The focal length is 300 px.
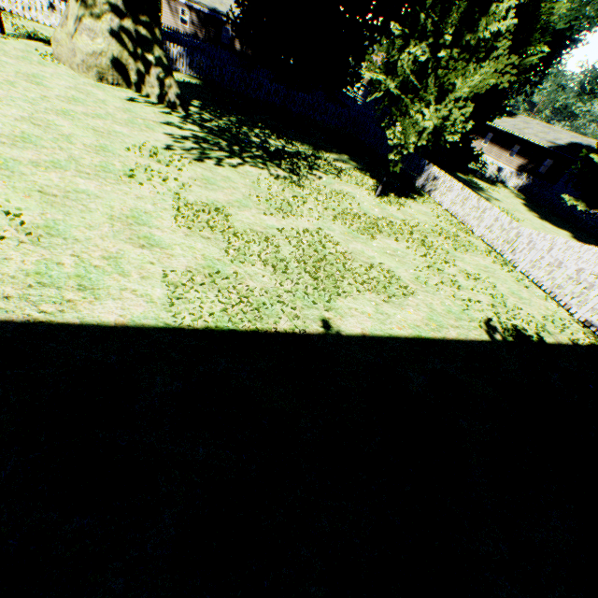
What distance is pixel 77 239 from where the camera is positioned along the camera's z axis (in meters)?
4.96

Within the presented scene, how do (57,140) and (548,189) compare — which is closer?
(57,140)

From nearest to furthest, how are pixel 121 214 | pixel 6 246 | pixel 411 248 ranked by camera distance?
1. pixel 6 246
2. pixel 121 214
3. pixel 411 248

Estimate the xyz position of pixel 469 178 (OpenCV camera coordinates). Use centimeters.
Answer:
(1500, -1056, 2630)

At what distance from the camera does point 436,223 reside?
40.5 ft

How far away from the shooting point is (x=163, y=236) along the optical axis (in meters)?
5.79

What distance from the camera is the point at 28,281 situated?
4.07 m

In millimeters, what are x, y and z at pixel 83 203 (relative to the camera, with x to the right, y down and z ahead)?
(-4136, -1839, 5742)

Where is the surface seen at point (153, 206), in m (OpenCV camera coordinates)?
(-3.14, -1.99, 6.46)

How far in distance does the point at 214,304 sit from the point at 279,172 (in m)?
8.13

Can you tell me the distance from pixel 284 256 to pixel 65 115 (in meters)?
7.77

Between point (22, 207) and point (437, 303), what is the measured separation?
866cm

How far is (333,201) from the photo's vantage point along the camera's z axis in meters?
10.4

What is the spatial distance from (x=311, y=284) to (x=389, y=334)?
1.83 metres

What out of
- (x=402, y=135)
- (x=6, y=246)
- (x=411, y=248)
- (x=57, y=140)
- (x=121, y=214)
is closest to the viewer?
(x=6, y=246)

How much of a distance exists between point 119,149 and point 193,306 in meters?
6.12

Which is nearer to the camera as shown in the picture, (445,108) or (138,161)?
(138,161)

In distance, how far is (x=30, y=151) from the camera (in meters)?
6.46

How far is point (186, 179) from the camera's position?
26.0 ft

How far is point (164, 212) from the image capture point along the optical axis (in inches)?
254

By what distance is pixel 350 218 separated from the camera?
31.8ft

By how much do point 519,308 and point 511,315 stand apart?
35.8 inches

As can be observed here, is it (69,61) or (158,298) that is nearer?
(158,298)
